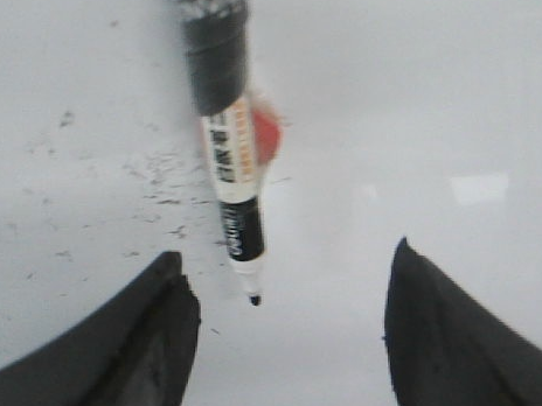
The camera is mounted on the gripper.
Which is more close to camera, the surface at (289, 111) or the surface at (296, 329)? surface at (289, 111)
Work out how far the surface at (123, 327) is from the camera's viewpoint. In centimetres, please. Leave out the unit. 8.9
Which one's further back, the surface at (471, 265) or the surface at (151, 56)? surface at (471, 265)
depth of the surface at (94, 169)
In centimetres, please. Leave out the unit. 22.8
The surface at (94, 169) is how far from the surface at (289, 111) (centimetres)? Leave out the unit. 8.1
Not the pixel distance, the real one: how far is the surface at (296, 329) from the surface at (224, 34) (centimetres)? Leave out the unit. 16.9
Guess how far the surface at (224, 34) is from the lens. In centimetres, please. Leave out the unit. 16.3
